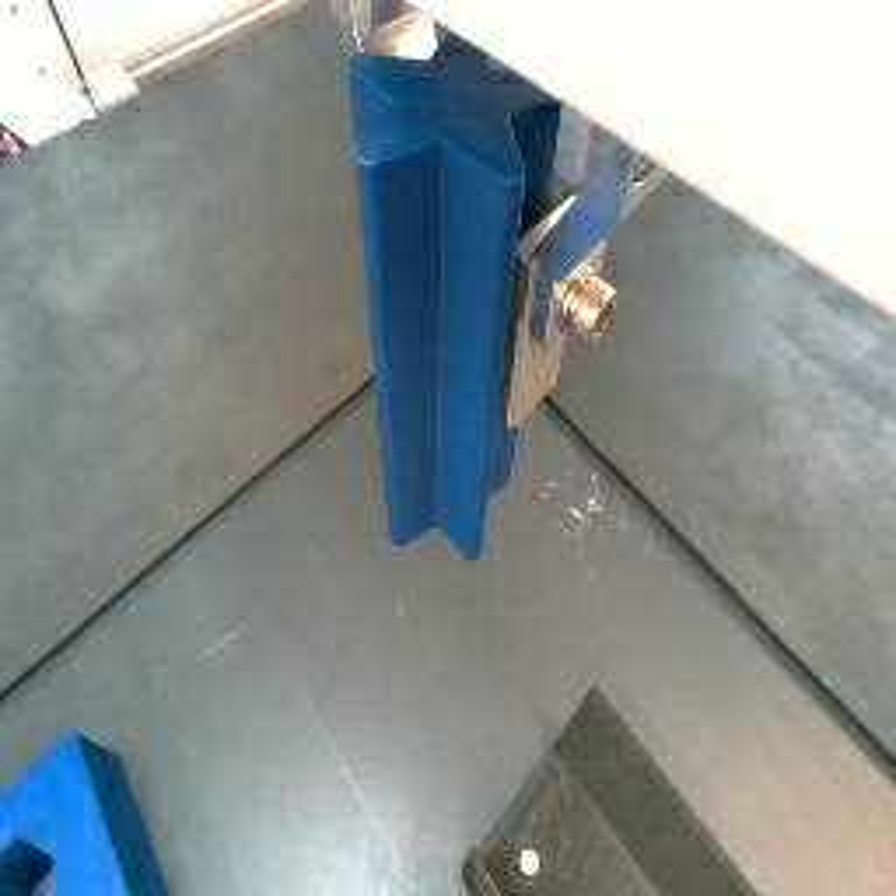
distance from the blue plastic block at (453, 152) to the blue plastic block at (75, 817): 32 cm.
